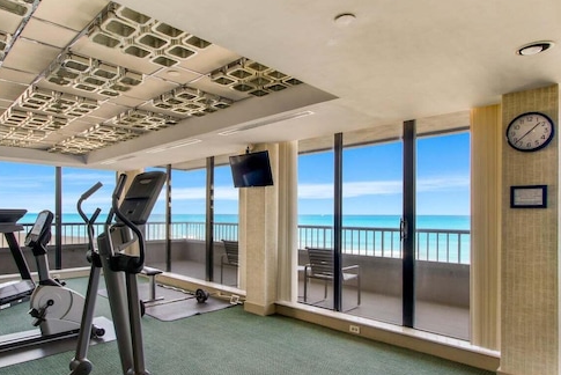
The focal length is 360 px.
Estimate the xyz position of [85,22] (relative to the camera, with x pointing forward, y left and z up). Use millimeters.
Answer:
(2378, 1358, 1143)

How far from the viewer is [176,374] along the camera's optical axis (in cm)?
315

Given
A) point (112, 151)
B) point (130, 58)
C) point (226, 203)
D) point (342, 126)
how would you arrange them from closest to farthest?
point (130, 58) → point (342, 126) → point (112, 151) → point (226, 203)

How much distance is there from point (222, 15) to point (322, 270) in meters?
4.13

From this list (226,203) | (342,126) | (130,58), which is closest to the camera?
(130,58)

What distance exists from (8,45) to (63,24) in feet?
1.84

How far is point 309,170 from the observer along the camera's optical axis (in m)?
10.1

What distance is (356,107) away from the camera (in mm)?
3554

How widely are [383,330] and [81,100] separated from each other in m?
4.28

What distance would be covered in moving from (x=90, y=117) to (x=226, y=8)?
3.76m

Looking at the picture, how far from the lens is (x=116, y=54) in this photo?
9.39 ft

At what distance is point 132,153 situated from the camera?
612 centimetres

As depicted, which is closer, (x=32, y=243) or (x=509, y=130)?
(x=509, y=130)

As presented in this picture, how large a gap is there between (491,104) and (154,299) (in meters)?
5.15

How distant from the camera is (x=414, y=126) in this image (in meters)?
4.25

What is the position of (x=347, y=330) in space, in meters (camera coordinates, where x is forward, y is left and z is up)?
(4.38, -0.79, -1.72)

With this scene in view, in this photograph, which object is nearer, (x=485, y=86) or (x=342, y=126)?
(x=485, y=86)

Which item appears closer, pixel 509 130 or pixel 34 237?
pixel 509 130

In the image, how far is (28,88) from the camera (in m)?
3.53

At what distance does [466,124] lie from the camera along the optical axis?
5197 mm

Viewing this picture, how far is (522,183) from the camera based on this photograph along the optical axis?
3097 millimetres

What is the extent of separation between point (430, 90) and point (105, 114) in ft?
12.8

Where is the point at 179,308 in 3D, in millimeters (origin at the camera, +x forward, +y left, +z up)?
(5257, 1526, -1823)
